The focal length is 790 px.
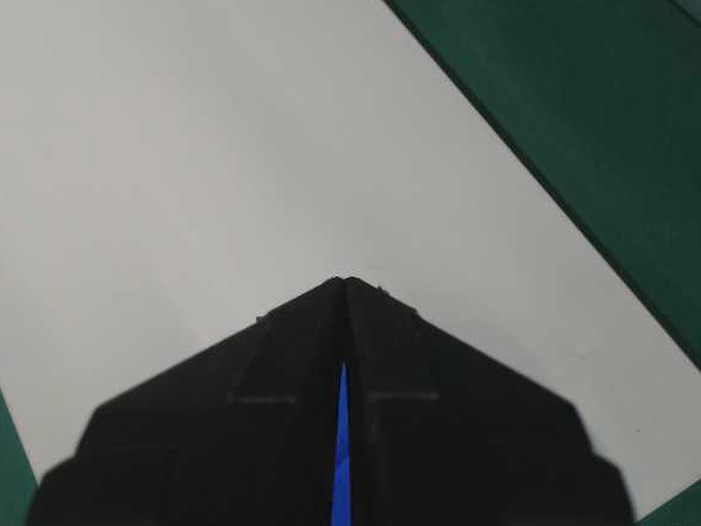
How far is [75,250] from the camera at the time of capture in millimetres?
337

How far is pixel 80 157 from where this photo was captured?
14.16 inches

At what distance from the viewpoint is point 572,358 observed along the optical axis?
11.08 inches

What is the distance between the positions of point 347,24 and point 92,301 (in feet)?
0.562

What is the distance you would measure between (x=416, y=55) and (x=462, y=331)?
5.30 inches

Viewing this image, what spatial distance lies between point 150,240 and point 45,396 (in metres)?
0.076

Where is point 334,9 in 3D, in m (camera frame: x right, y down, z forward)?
(-0.008, -0.120, 0.375)

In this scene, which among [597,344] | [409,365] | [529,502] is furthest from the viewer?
[597,344]

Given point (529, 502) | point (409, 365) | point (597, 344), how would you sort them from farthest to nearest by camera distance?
point (597, 344), point (409, 365), point (529, 502)

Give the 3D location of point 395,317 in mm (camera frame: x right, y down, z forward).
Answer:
(7, 8, 117)

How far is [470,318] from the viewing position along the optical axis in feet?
0.967

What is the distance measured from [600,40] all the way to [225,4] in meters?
0.178

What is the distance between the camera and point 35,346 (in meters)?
0.319

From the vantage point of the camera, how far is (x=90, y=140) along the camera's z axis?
0.363m

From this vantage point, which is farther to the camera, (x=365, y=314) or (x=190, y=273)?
(x=190, y=273)

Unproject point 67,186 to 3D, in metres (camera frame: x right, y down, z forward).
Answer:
(-0.127, -0.034, 0.353)

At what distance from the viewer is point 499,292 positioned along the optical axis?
298mm

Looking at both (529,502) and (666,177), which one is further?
(666,177)

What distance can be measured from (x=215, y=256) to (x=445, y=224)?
9.5 centimetres

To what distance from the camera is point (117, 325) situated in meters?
0.317

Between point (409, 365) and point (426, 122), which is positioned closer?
point (409, 365)

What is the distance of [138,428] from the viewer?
8.1 cm

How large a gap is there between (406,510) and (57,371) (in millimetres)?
273
